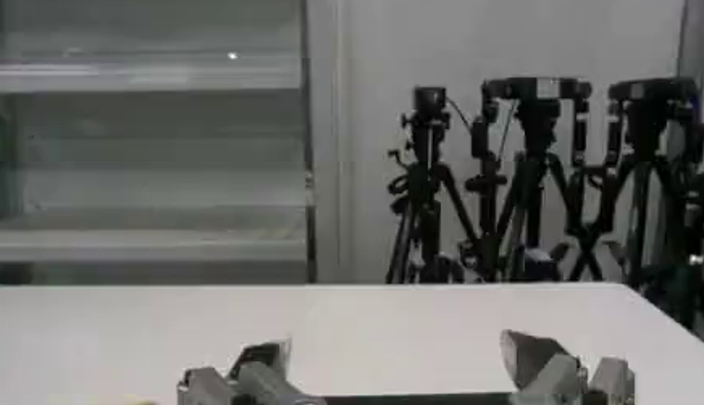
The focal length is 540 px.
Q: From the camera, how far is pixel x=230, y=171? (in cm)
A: 154.8 centimeters
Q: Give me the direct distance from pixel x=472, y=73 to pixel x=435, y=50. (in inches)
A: 5.3 inches
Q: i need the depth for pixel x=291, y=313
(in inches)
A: 24.3 inches
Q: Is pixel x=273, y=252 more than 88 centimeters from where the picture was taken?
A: yes
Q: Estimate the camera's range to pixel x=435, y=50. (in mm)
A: 1661 millimeters
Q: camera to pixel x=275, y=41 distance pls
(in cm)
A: 152.8 centimeters
